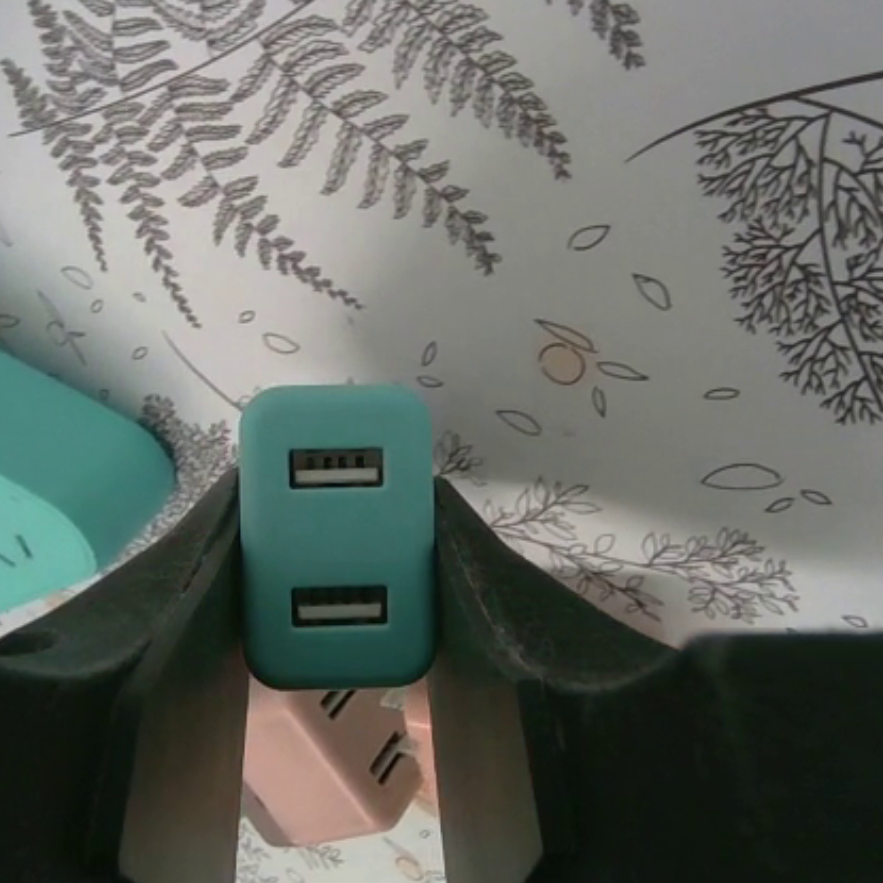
Q1. If they were matching objects, which would take up fewer pixels in this wrist-camera shot, the teal two-port USB plug near 337,528 or the pink plug near 326,769?
A1. the pink plug

Q2. Turn the image upside down: which of the teal two-port USB plug near 337,528 or the pink plug near 326,769 would now appear lower?
A2. the teal two-port USB plug

